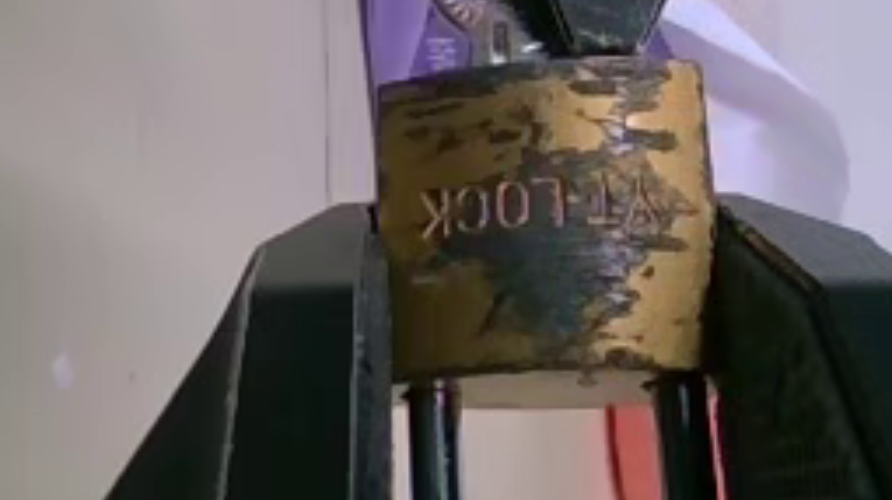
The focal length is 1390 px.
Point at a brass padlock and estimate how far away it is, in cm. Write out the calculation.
Position in the image: (547, 183)
Endpoints: (383, 230), (711, 230)
Apparent span = 711 - 383 = 328 px
Real span ≈ 2.2 cm
Depth = focal length * real span / apparent span = 1390 * 2.2 / 328 = 9.3 cm
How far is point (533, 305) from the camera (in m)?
0.090
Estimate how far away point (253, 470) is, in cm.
6.9
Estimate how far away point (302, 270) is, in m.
0.087
